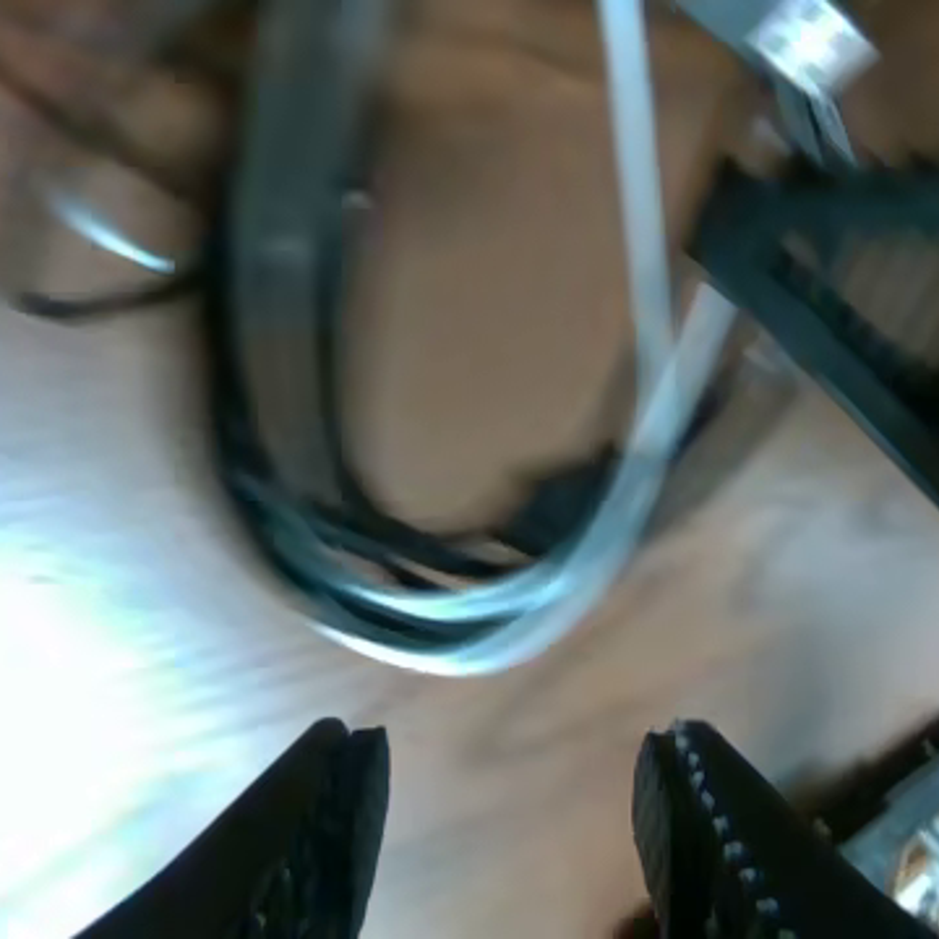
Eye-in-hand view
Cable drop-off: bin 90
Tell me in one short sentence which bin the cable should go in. The cable should go in bin 90.
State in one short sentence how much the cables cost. The photo can't show how much the cables cost.
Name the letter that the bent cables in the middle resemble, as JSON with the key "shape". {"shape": "U"}
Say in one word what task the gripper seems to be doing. Grasping
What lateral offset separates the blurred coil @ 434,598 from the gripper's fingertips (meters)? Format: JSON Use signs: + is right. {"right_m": -0.027}
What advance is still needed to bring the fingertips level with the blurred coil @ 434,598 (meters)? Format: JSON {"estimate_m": 0.167}
